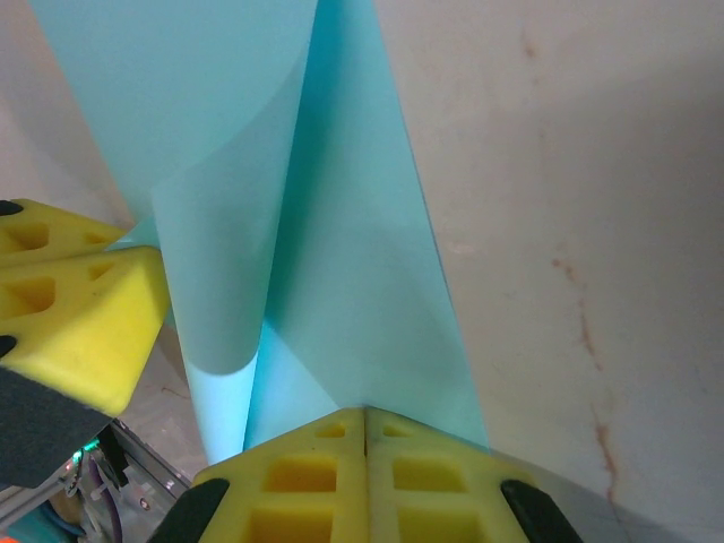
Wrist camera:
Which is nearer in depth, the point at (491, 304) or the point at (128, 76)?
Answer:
The point at (491, 304).
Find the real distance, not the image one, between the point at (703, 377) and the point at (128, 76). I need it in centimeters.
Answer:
12.0 centimetres.
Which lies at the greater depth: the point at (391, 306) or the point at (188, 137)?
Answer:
The point at (188, 137).
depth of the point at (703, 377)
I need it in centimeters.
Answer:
4.8 centimetres.
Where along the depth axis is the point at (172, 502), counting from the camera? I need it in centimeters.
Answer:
27.9 centimetres.
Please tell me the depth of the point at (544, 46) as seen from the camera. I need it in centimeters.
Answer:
4.5 centimetres.
